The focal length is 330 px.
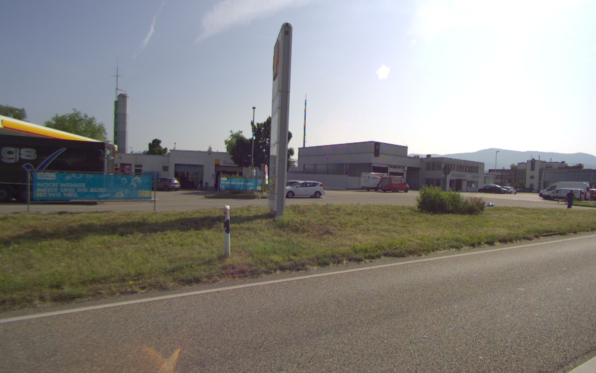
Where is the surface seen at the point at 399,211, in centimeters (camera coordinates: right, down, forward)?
(462, 111, 1508)

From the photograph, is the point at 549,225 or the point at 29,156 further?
the point at 29,156

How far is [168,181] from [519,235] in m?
35.0

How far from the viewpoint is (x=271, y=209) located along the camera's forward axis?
13061mm

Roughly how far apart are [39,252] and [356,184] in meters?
54.9

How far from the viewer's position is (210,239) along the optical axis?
7677 mm

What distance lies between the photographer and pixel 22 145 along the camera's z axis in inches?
803

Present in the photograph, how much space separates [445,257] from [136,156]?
156 ft

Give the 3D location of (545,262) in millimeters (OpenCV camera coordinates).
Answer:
(5367, 1575, 7109)

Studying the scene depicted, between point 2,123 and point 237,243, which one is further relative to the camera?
point 2,123

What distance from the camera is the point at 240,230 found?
29.6 feet

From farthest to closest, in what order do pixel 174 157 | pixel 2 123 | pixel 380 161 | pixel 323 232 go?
1. pixel 380 161
2. pixel 174 157
3. pixel 2 123
4. pixel 323 232

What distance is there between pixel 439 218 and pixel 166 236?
34.6 ft

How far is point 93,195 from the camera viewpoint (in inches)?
520

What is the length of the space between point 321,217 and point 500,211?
1074cm

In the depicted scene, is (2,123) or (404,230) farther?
(2,123)

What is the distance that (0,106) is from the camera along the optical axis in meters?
65.5

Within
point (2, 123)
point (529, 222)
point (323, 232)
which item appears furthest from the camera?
point (2, 123)

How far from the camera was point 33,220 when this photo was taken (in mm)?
9035

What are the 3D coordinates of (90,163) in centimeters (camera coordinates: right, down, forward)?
(-1333, -141, 2148)

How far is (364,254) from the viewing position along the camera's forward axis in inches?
287

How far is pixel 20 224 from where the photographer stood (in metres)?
8.41

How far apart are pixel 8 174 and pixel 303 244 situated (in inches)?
868
